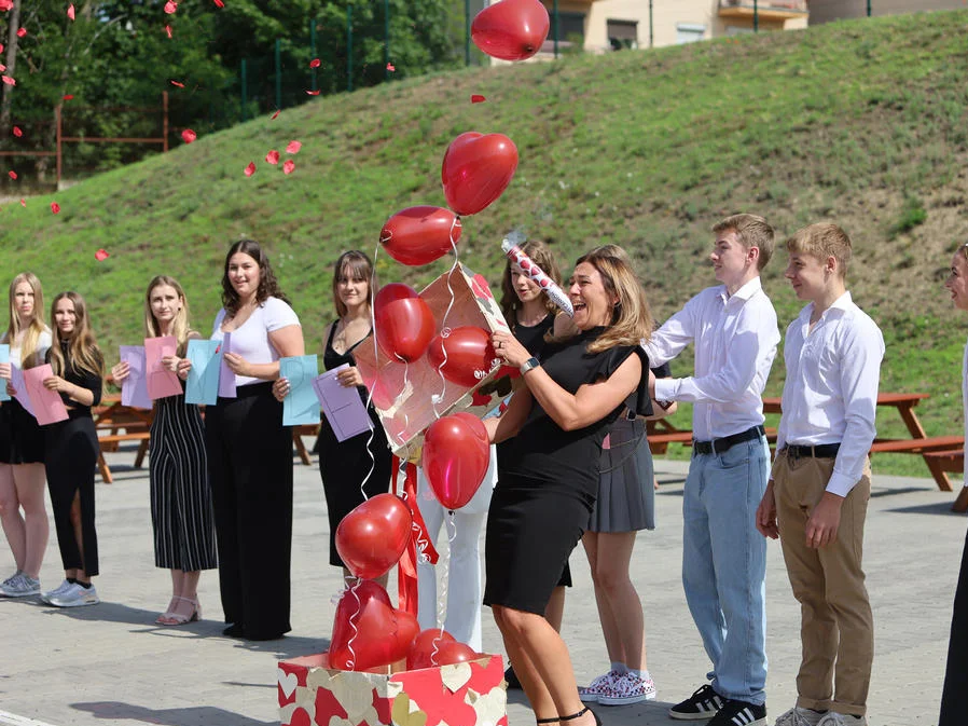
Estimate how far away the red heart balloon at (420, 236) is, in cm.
1055.5
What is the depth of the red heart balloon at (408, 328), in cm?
1016.4
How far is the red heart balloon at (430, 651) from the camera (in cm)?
1021.1
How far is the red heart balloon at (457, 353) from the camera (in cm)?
1011.7
